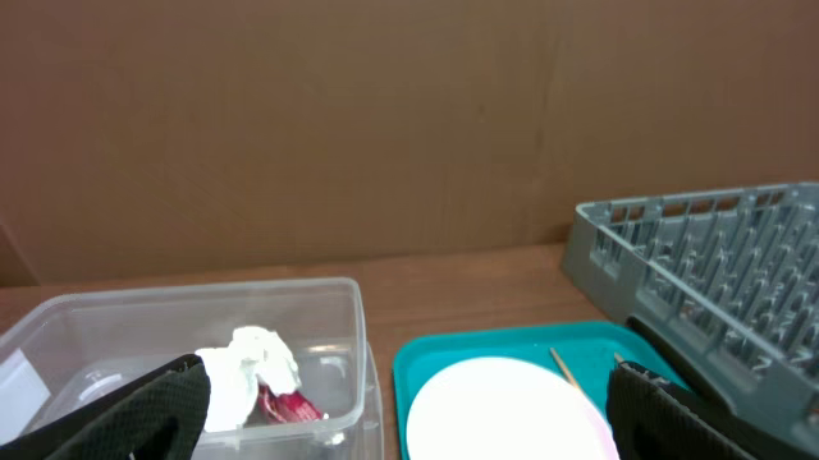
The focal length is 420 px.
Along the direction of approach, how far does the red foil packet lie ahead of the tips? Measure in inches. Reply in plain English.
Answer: Looks like 8.2 inches.
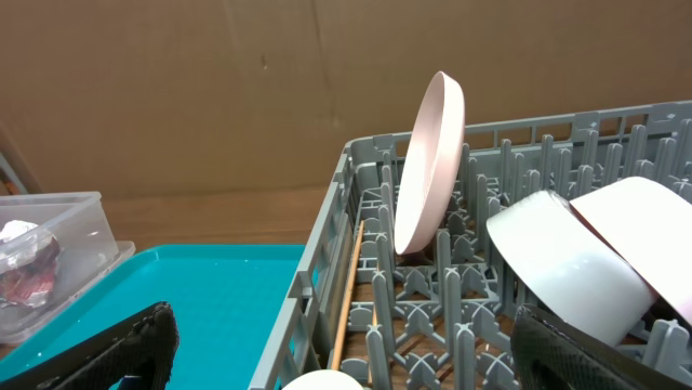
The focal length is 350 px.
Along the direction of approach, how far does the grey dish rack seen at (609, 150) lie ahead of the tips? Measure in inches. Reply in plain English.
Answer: Looks like 12.6 inches.
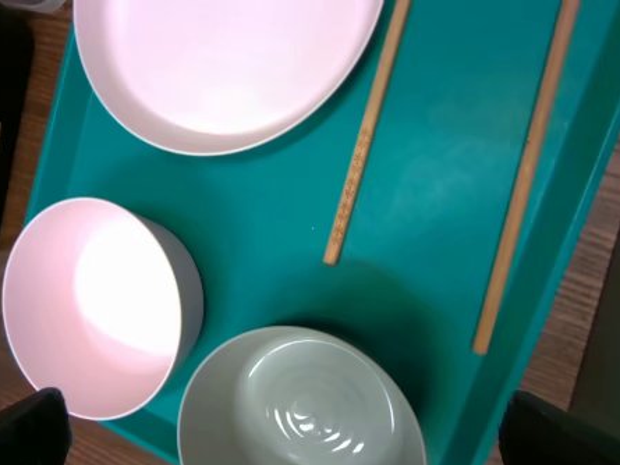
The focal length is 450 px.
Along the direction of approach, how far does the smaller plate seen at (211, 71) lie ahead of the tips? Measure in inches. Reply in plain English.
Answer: Looks like 8.2 inches.
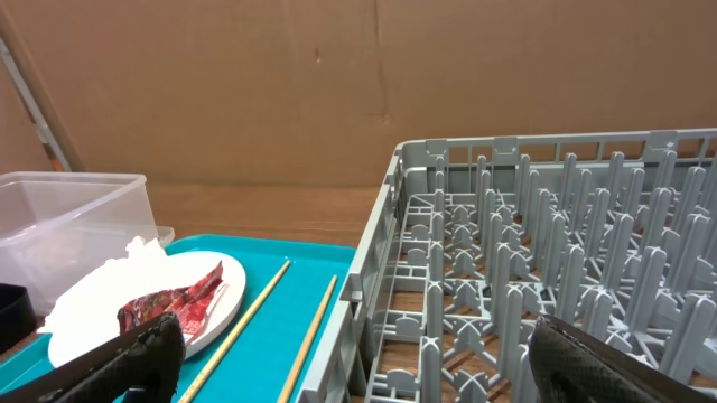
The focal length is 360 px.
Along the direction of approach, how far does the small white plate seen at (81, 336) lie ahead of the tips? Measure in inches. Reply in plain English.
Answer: Looks like 7.4 inches.
